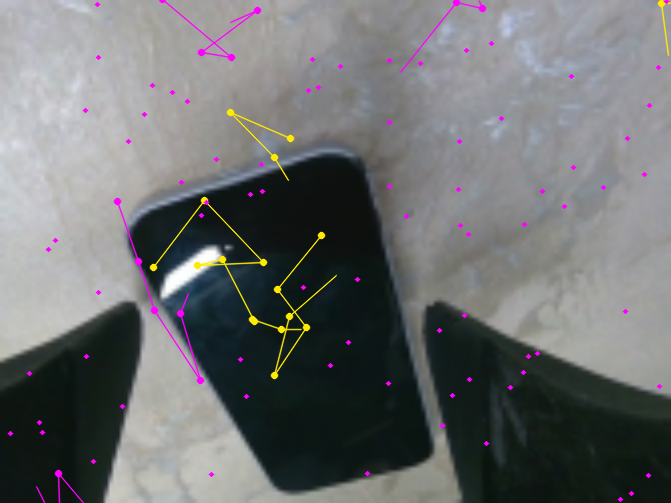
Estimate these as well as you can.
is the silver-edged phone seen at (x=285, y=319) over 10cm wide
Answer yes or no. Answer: no
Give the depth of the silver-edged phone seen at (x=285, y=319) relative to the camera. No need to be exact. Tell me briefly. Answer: Close to 15cm.
